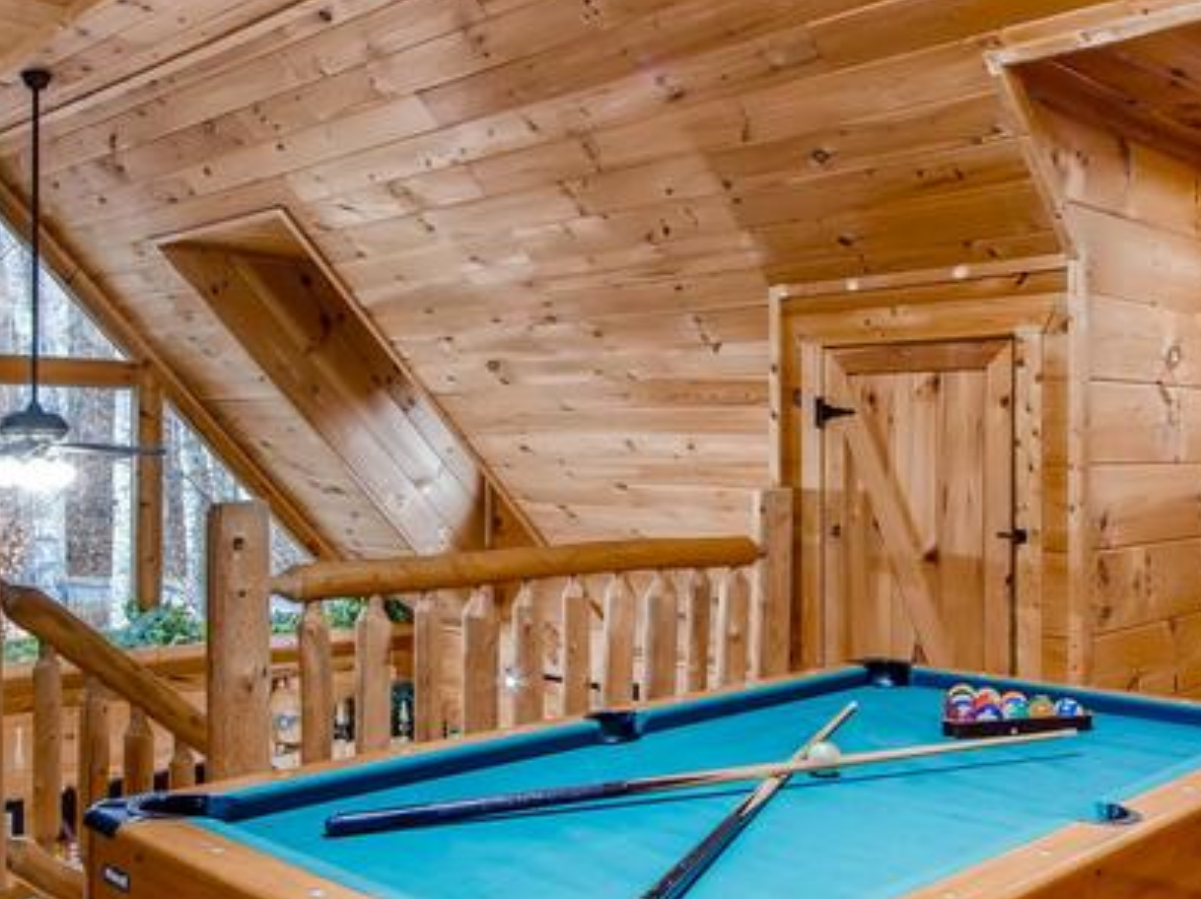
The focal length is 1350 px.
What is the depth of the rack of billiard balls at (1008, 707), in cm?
239.1
